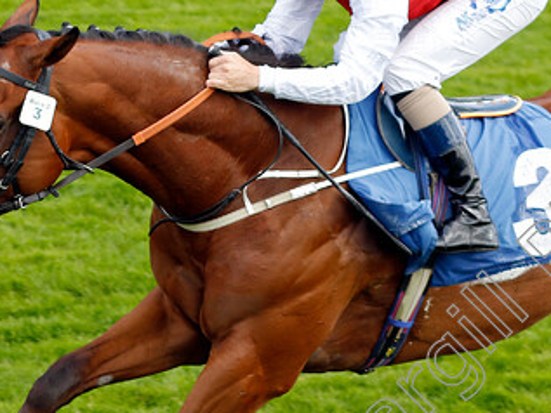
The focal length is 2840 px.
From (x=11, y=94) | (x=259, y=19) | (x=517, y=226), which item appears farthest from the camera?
(x=259, y=19)

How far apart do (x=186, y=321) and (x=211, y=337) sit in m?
0.26

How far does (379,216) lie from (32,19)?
134 cm

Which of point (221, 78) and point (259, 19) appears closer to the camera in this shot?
point (221, 78)

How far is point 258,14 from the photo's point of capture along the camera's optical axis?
22.6 metres

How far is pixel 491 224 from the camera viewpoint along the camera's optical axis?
379 inches

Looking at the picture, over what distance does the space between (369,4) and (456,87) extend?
471 inches

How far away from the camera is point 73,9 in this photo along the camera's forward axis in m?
21.8

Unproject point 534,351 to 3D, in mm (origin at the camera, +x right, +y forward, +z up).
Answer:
(1334, 14583, -747)

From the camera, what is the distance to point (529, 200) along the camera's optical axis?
9946 mm

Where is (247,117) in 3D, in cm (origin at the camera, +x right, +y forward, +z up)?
(-9, 908, 29)

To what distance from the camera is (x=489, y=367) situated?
14.1m

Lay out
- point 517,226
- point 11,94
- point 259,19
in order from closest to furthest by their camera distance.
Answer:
1. point 11,94
2. point 517,226
3. point 259,19

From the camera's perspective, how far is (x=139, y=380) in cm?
1338

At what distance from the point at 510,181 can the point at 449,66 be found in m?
0.46

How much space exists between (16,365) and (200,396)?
4.50 meters

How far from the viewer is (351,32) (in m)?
8.82

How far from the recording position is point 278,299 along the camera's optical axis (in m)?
9.06

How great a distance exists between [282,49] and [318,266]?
1121mm

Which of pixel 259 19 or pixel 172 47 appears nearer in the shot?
pixel 172 47

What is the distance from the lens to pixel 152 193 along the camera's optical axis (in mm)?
8977

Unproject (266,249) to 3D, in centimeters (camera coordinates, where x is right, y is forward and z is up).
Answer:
(-3, 903, -14)
